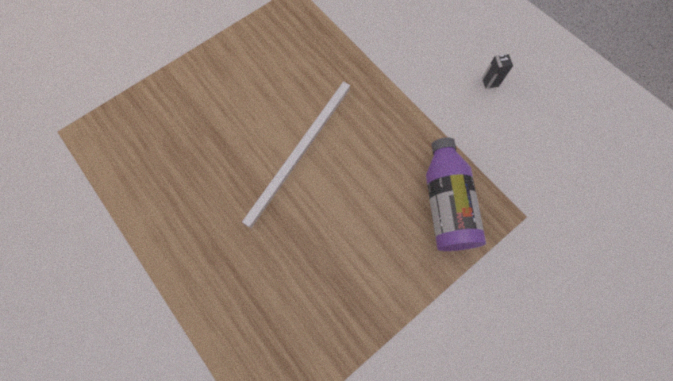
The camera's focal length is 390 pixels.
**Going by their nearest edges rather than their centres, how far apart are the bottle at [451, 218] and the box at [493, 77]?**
About 4.6 in

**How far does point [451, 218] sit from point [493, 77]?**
About 8.9 in

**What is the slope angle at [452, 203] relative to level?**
About 21 degrees

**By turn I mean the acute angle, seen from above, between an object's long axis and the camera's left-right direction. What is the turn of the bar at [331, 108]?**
About 58 degrees

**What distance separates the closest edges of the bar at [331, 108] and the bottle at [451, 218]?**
About 5.6 in

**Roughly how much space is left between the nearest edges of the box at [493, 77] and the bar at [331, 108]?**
About 7.7 in

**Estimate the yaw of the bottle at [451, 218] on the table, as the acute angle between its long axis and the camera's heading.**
About 4 degrees

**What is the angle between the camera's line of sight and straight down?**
About 19 degrees

